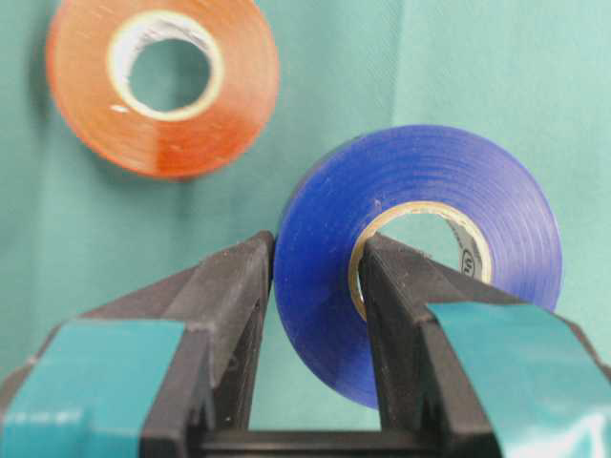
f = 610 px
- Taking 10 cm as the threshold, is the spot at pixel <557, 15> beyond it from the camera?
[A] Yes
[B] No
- [A]
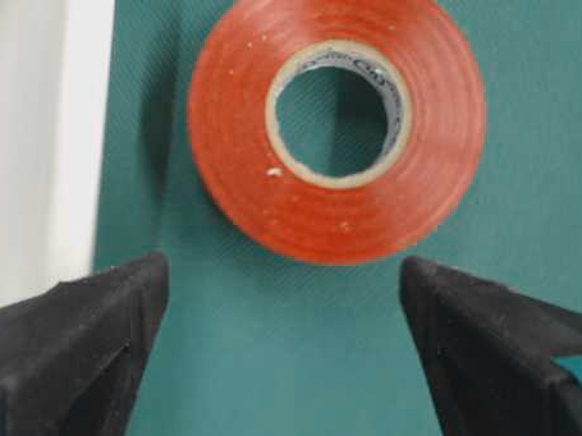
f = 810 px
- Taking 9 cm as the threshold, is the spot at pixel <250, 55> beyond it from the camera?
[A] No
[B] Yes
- [B]
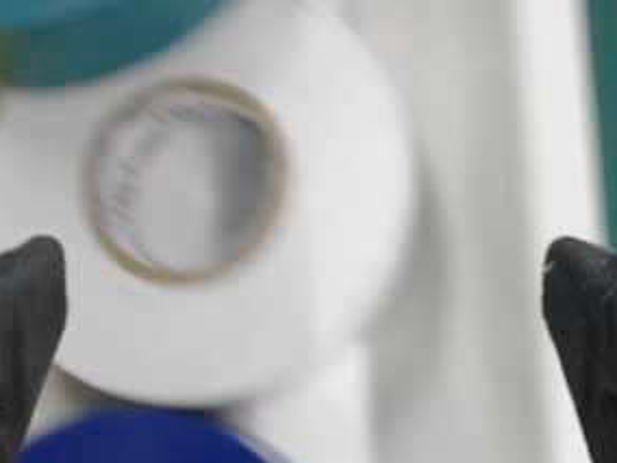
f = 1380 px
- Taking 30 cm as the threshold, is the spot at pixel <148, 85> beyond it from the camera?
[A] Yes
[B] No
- [B]
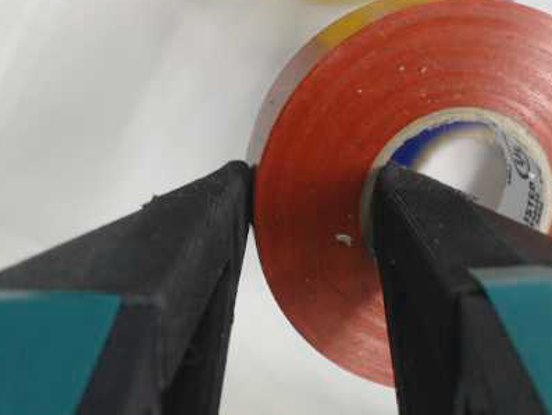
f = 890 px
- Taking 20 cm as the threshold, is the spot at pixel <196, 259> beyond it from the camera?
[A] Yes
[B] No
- [B]
